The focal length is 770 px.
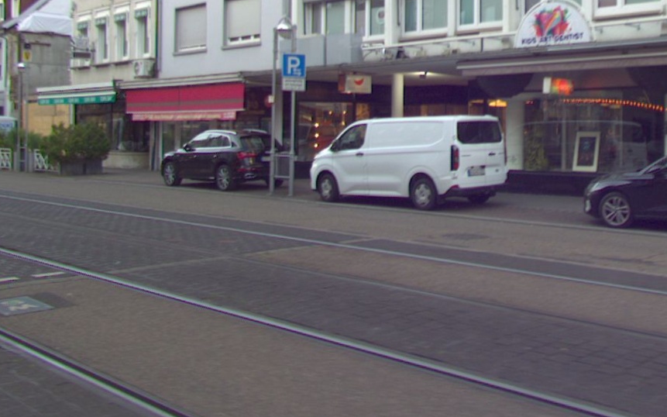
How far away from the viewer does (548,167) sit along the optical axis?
19.3 meters

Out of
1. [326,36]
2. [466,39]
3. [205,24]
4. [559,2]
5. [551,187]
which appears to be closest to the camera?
[559,2]

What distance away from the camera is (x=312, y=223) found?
14.1m

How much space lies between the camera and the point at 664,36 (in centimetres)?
1415

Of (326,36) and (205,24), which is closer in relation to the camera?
(326,36)

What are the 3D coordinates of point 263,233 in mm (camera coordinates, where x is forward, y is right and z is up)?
(11708, -981, -334)

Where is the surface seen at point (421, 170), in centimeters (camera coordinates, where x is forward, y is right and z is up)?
(1606, 185, 75)

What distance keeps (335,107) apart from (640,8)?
13325 millimetres

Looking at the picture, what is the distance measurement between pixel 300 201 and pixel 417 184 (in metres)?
3.91

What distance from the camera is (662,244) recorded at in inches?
416

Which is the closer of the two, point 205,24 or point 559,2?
point 559,2

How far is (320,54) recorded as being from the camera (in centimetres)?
2426

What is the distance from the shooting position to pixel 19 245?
10.8 meters

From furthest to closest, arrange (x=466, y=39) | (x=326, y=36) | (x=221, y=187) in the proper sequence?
1. (x=326, y=36)
2. (x=221, y=187)
3. (x=466, y=39)

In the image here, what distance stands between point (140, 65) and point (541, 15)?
67.1 feet

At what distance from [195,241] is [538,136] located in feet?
36.3

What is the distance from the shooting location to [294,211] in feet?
54.9

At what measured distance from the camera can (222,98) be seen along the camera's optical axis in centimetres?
2677

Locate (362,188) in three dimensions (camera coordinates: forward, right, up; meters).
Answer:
(17.52, 0.69, 0.43)

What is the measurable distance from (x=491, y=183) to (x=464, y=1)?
23.1 feet

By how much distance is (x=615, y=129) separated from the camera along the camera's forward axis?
23037mm

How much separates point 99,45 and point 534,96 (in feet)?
80.9
